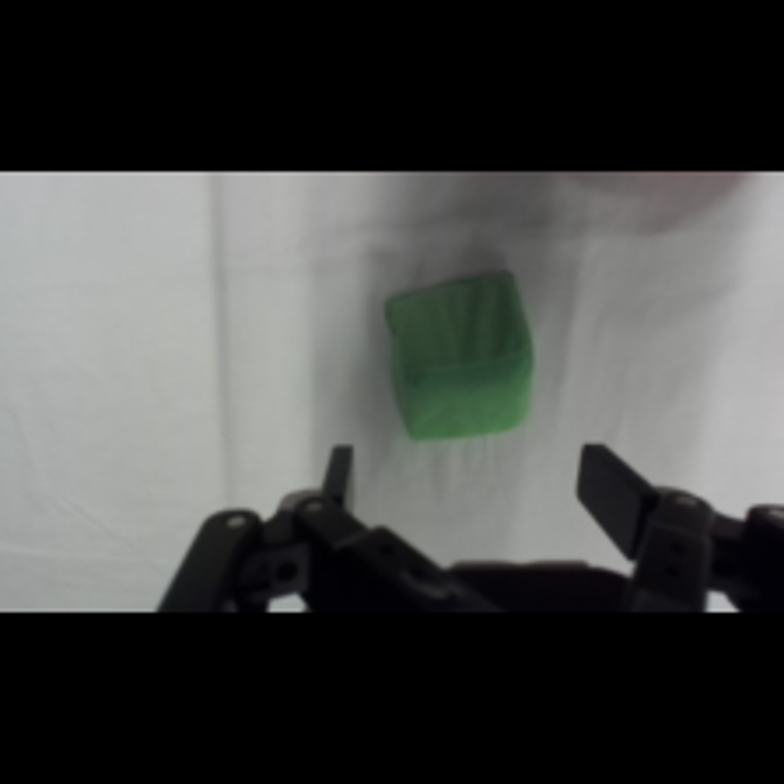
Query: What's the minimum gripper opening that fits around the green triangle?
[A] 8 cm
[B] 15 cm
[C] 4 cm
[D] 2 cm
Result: A
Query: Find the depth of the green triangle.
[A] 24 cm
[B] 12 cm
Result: A
